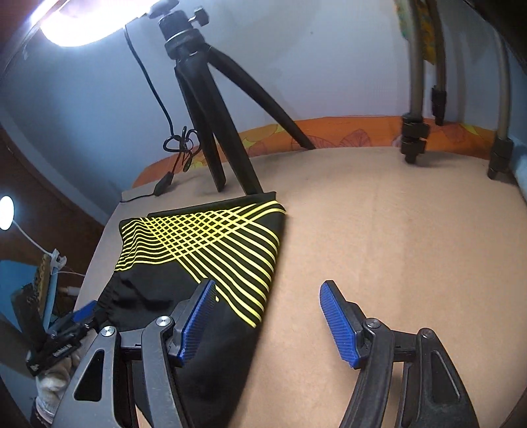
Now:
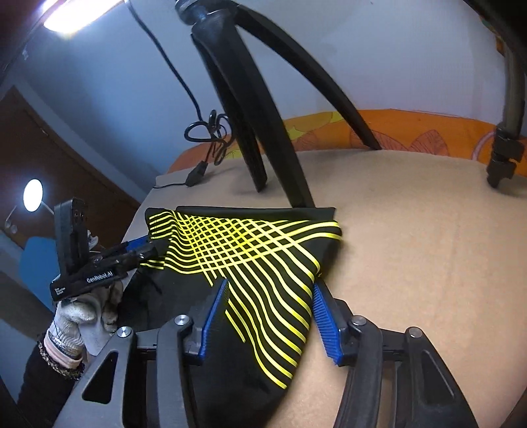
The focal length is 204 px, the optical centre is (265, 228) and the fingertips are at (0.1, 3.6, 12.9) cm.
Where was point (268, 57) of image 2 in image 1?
[227, 86]
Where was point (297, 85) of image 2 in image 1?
[249, 104]
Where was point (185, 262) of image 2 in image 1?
[157, 254]
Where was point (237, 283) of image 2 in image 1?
[208, 257]
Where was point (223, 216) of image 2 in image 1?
[188, 212]
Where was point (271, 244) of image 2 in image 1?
[231, 225]
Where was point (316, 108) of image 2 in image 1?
[264, 122]
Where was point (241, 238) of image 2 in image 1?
[206, 226]
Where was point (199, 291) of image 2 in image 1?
[177, 272]
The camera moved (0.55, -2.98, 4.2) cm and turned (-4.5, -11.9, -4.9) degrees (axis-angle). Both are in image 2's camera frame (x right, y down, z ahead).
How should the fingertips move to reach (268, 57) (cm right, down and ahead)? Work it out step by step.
Same point in image 1: (227, 86)
Lens distortion: too large to triangulate
Depth ≈ 17.9 cm
Right of the camera ≈ 0.4 cm
Down from the camera ≈ -20.3 cm
From the fingertips = (right, down, depth) - fingertips = (0.4, -20.3, 17.9) - (0.1, 3.6, 12.9) = (0.3, -23.9, 5.0) cm
Between the fingers? no
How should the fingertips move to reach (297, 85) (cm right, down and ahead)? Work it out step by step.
Same point in image 1: (249, 104)
Lens distortion: too large to triangulate
Depth ≈ 20.4 cm
Right of the camera ≈ 4.0 cm
Down from the camera ≈ -17.7 cm
From the fingertips = (right, down, depth) - fingertips = (4.0, -17.7, 20.4) - (0.1, 3.6, 12.9) = (3.9, -21.3, 7.5) cm
Between the fingers? no
